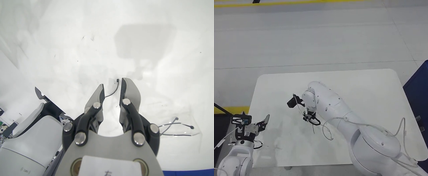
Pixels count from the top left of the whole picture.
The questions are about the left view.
**Estimate depth: the point at (x=81, y=24).**
108 mm

**Of the two, the point at (x=177, y=5) and the point at (x=170, y=69), which is closest to the camera?**
The point at (x=177, y=5)

**Tell me how far into the scene the point at (x=94, y=12) sits, measured from the camera.**
96 mm

**Out of the point at (x=152, y=109) and the point at (x=105, y=66), which one is the farther away?**
The point at (x=152, y=109)

**What's the distance from my viewpoint to the point at (x=116, y=59)?**
124 mm

